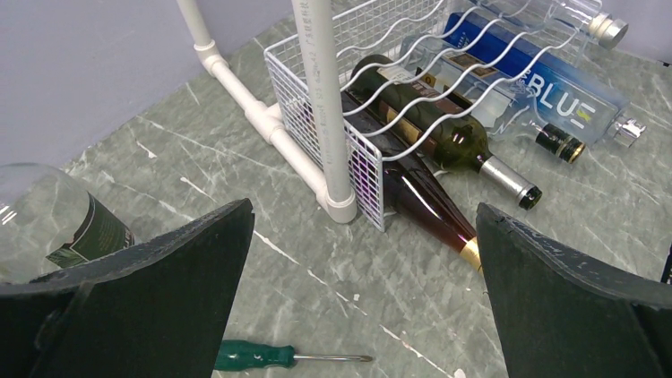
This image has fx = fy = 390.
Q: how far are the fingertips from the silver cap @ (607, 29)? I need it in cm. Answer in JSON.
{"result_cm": 41.7}

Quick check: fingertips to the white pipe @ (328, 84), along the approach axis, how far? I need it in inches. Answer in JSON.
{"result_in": 6.1}

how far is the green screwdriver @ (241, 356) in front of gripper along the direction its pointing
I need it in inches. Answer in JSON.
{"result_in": 0.2}

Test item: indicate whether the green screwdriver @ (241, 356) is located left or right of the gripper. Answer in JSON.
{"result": "left"}

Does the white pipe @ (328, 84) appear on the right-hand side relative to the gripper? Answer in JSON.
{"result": false}

